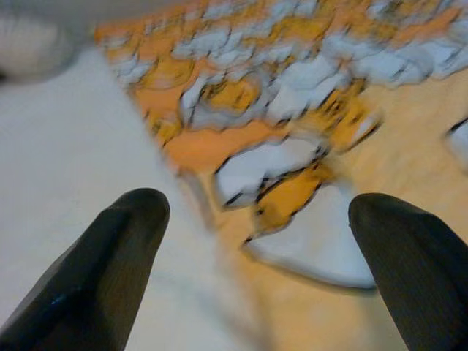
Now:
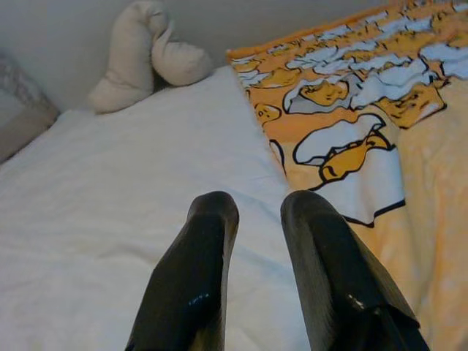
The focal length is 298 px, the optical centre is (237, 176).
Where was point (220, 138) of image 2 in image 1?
[103, 171]
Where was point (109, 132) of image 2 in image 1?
out of view
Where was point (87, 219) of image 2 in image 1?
out of view
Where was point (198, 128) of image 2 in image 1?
[66, 154]
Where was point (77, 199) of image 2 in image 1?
out of view
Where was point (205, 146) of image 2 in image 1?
[83, 187]
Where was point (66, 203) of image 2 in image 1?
out of view
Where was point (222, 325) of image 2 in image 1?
on the gripper
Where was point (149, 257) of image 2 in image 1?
out of view
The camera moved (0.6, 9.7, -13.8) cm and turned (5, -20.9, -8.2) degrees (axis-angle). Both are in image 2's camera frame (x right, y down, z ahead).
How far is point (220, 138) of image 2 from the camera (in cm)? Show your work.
In image 1: (103, 171)
Lens distortion: small
Corrected for the turn = (103, 171) rotated by (-5, 20.9, 8.2) degrees = (220, 187)
Shift in y = 187 - 138 = 49 px
Pixels from centre = 187 - 176 = 11 px
Depth = (focal length × move down - pixels from centre × move ahead) / shift = (298 × 9.7 - 11 × (-13.8)) / 49 = (2890.6 - (-151.8)) / 49 = 3042.4 / 49 = 62.1 cm
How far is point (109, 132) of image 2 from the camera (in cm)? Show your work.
In image 1: out of view, so can't triangulate
Estimated depth ≈ 88.0 cm
